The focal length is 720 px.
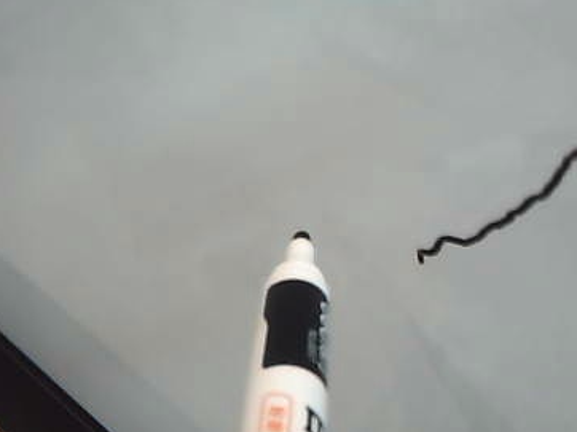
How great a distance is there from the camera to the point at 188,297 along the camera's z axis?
284mm

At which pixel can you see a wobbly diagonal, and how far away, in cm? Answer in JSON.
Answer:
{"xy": [576, 153], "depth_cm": 15.9}

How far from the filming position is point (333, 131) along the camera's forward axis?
20.5 centimetres

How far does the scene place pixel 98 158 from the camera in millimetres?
295

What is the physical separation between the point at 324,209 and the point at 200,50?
0.213ft

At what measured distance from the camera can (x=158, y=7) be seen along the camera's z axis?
0.240m

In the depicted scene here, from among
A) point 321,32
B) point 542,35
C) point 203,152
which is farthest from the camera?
point 203,152

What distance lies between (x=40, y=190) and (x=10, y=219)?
4.3 centimetres

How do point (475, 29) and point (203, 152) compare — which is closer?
point (475, 29)

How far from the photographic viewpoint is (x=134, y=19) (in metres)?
0.251

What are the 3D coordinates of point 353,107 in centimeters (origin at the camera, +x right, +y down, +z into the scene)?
(1.8, -3.0, 19.8)

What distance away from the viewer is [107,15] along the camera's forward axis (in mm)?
260

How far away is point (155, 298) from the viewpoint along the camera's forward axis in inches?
11.86

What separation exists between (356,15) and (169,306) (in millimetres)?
154

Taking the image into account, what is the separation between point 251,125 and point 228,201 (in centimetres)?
3.2

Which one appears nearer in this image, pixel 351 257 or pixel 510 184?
pixel 510 184

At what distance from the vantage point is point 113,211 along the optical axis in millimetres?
300

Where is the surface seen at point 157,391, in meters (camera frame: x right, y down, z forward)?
(-0.059, 0.079, 0.326)
